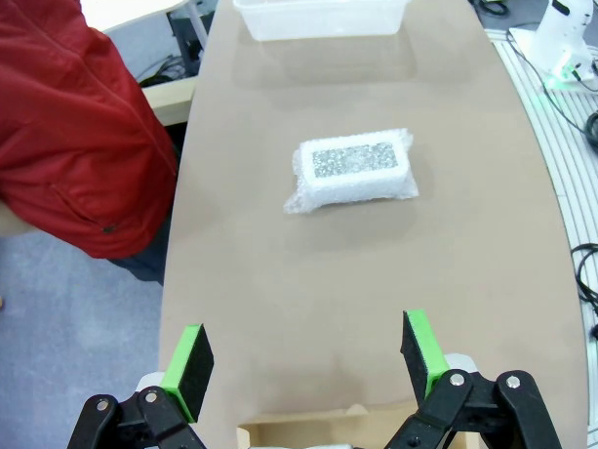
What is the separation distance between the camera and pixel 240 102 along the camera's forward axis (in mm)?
584

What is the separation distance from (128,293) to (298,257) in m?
1.312

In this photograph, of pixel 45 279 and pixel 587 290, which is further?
pixel 45 279

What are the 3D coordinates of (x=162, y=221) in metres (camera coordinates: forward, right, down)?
(0.705, -0.286, -0.007)

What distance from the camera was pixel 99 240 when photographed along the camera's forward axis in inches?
23.10

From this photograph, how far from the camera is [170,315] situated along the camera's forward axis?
455 millimetres

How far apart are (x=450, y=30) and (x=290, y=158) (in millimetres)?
452

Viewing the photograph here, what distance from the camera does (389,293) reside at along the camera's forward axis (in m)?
0.436

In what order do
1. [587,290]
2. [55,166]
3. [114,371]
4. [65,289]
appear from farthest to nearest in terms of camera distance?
[65,289]
[114,371]
[587,290]
[55,166]

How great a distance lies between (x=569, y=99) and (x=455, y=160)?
1.760 ft

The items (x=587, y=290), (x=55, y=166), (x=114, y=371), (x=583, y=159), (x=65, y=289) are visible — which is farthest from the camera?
(x=65, y=289)

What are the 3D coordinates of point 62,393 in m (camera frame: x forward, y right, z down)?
(1.319, -1.160, 0.826)

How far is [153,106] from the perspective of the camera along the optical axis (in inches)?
59.43

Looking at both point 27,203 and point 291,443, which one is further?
point 27,203

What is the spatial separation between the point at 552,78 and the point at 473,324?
2.377 ft

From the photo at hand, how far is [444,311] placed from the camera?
0.417 metres

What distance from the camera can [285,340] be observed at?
428 mm

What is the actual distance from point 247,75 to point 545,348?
0.659m

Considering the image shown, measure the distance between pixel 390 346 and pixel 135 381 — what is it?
135.2cm

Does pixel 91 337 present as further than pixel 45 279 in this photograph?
No

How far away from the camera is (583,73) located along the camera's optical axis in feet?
2.166

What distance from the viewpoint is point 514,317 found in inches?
15.74

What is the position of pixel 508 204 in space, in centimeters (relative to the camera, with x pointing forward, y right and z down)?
(46.1, 31.0, -3.0)
